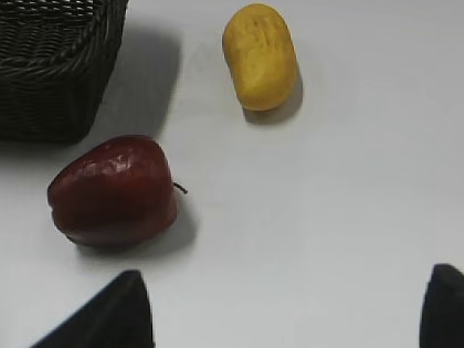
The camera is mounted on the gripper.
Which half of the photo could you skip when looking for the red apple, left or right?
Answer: right
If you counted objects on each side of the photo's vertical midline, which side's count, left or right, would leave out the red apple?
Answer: right
